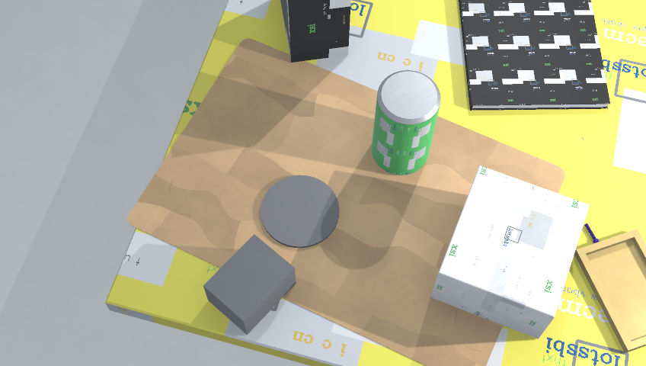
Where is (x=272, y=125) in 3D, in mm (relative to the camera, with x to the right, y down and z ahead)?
(-59, -67, 1052)

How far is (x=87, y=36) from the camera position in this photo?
7.411ft

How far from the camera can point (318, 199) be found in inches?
39.54

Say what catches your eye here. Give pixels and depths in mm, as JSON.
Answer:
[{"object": "can", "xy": [404, 121], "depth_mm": 916}, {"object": "coaster", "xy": [299, 211], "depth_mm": 997}]

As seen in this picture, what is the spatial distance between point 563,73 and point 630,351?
338 millimetres

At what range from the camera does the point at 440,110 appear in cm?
106.3

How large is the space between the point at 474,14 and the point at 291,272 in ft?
1.37

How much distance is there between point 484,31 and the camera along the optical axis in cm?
110.0

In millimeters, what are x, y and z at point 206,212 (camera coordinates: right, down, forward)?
(-130, 33, 1001)

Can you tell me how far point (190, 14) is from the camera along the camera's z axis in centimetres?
229.1

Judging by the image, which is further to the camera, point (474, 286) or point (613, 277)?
point (613, 277)

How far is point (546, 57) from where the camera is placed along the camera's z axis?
42.64 inches

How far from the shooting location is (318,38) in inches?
41.53

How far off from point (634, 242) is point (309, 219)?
1.171 feet

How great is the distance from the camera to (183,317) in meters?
0.95

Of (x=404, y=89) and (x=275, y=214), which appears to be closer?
(x=404, y=89)

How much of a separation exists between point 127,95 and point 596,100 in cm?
138.3

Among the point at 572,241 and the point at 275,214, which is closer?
the point at 572,241
